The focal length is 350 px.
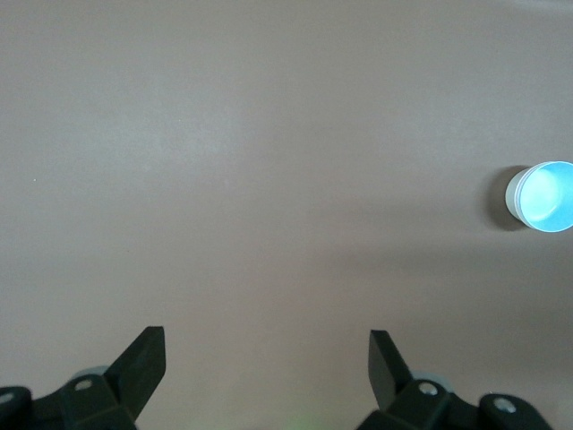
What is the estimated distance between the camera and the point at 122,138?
24.11 inches

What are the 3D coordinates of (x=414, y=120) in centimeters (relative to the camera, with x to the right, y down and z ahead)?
(22.1, -17.4, 61.3)

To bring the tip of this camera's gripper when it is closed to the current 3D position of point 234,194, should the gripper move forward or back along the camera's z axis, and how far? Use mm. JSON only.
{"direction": "forward", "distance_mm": 462}

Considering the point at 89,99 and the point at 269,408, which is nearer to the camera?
the point at 89,99

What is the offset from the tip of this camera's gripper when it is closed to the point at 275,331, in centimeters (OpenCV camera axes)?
(-1.6, 15.4, 49.8)

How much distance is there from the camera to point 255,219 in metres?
0.633

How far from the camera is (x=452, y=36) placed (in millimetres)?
595

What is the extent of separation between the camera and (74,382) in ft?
0.350

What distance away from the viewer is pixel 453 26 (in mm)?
593

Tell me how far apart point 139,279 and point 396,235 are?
485mm

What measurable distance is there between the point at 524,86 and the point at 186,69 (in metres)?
0.593

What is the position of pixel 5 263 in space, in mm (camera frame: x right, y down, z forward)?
(-527, 84, 640)

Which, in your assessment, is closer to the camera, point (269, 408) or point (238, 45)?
point (238, 45)

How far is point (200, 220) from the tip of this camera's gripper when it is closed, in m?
0.496

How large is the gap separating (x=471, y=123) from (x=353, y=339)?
45.2cm

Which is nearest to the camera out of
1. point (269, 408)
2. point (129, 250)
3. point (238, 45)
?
point (238, 45)

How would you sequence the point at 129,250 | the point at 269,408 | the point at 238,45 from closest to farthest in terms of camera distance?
1. the point at 238,45
2. the point at 129,250
3. the point at 269,408

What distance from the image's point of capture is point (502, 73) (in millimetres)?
603

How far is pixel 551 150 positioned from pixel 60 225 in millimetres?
905

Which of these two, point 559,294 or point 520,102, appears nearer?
point 520,102

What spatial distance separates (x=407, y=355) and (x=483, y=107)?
0.480m

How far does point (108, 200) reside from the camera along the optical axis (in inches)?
24.66

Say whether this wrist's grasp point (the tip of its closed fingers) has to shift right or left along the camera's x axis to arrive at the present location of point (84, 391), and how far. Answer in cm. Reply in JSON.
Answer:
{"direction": "left", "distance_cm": 5.0}

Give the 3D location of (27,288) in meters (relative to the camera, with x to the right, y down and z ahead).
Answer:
(-0.493, 0.132, 0.647)

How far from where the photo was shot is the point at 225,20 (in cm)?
58.8

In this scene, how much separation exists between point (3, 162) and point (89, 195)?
6.38 inches

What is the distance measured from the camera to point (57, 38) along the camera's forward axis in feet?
1.933
